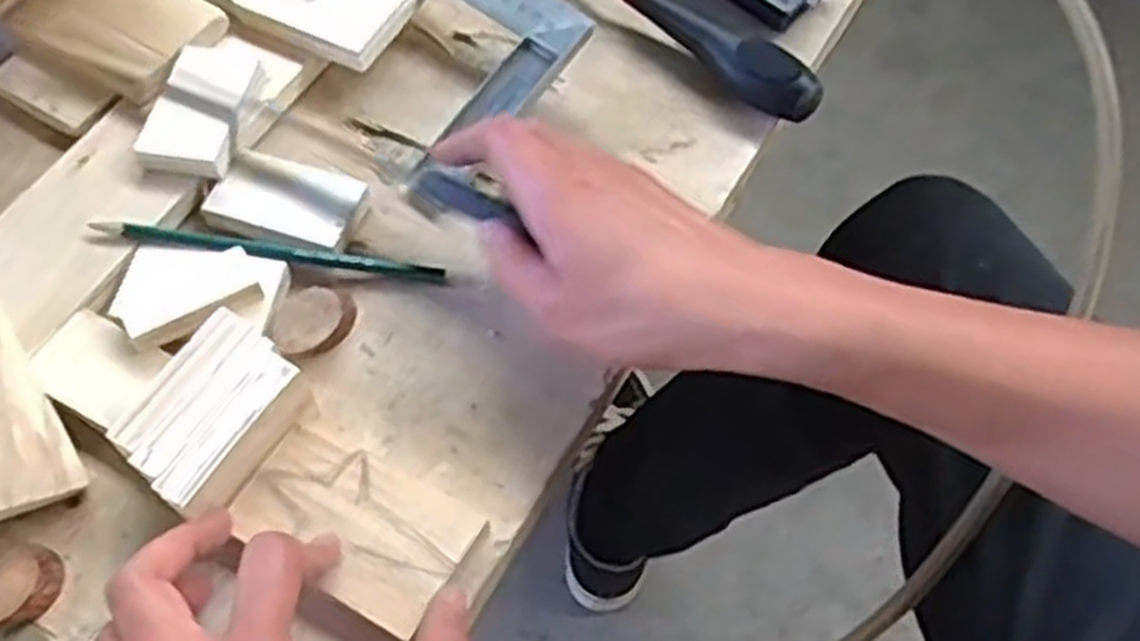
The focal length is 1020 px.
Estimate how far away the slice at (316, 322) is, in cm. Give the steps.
Edge pixels: (267, 322), (354, 322)
Actual span: about 4.1 cm
Span in the image = 354 - 267 = 87 px
Distance = focal length * actual span / span in the image = 1020 * 4.1 / 87 = 48.1 cm
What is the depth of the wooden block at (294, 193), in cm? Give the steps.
Edge pixels: (215, 184), (357, 221)
Actual span: about 7.3 cm
Span in the image = sqrt((357 - 215)^2 + (221 - 184)^2) = 147 px
Distance = focal length * actual span / span in the image = 1020 * 7.3 / 147 = 50.7 cm
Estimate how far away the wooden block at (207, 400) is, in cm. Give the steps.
Edge pixels: (274, 346), (149, 485)
Actual span: about 7.8 cm
Span in the image = sqrt((274 - 149)^2 + (485 - 346)^2) = 187 px
Distance = focal length * actual span / span in the image = 1020 * 7.8 / 187 = 42.5 cm
